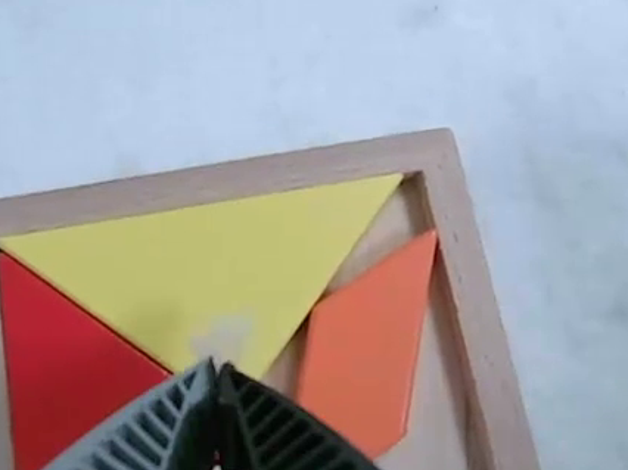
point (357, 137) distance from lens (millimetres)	170
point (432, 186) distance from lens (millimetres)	166
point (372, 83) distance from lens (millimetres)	174
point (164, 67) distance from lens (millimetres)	171
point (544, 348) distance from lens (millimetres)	160
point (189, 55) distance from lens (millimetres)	172
